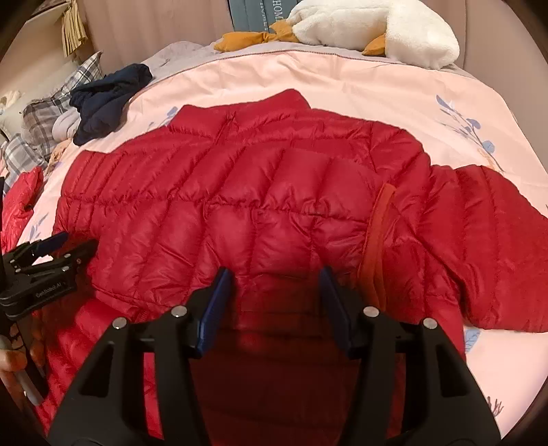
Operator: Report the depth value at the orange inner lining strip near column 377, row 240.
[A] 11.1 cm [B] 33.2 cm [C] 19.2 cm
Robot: A
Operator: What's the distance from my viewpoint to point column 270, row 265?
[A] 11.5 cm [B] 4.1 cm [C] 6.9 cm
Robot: A
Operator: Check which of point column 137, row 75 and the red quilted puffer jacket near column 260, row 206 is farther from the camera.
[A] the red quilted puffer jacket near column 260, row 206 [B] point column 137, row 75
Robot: B
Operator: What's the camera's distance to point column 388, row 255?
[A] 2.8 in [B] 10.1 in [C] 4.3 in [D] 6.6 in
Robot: C
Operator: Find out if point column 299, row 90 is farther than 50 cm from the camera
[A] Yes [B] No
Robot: B
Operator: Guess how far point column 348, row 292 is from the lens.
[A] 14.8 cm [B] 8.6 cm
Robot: B
